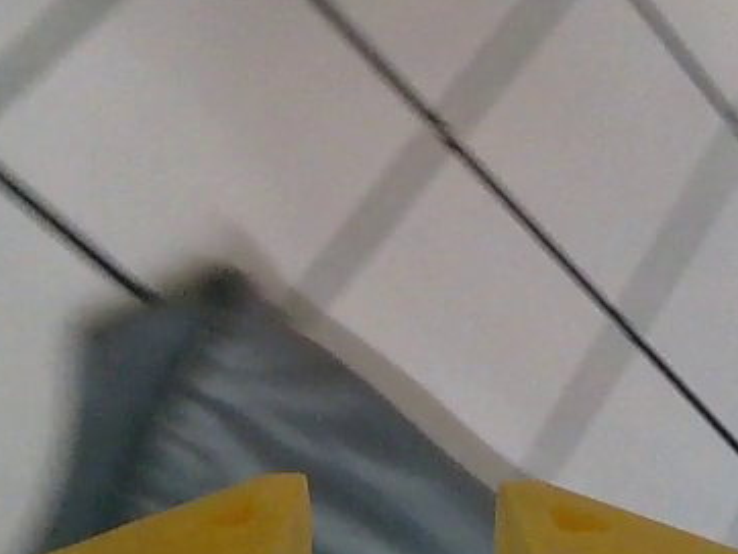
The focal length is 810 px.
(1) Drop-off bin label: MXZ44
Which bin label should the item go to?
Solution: It should go to the bin labelled MXZ44.
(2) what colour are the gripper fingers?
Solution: Yellow
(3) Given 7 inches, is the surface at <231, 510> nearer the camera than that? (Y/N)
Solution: Y
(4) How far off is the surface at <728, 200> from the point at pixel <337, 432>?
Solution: 7.2 inches
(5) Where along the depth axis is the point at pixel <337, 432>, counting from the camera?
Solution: 9.4 inches
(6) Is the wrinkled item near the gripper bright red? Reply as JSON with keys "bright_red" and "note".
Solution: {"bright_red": false, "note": "The wrinkled item is a dark blue-grey, not bright red."}
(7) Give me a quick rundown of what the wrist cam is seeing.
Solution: The gripper's two fingers poke in at the bottom edge, above a blurry piece of shiny, creased material. It sits on a pale surface crossed by thin dark lines and wider soft grey bands.
